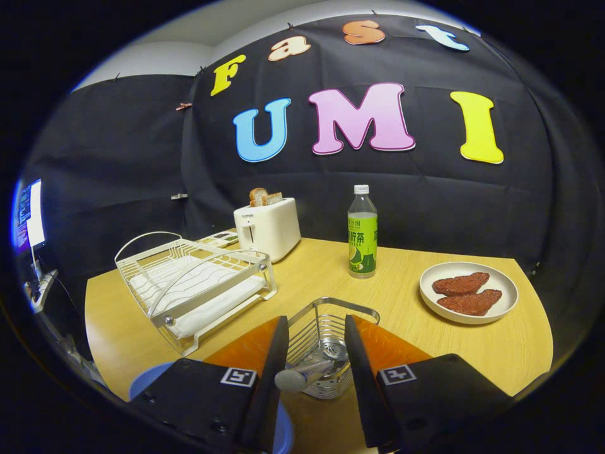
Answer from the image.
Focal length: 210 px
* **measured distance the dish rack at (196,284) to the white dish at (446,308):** 20.3 inches
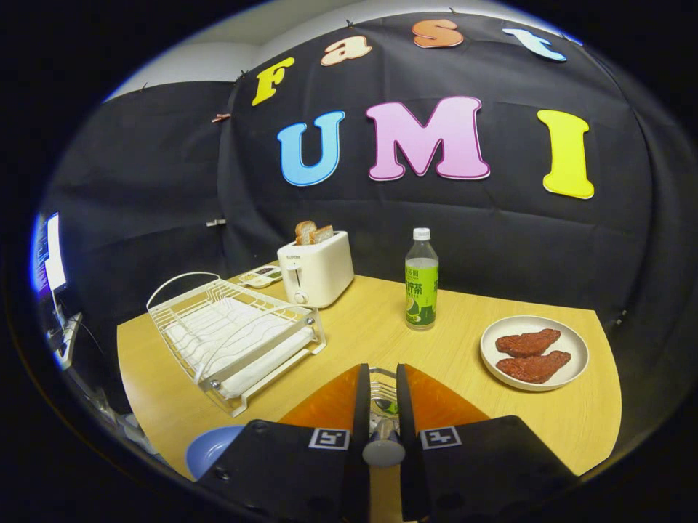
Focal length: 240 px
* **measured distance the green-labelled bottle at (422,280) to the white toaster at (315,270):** 9.6 inches
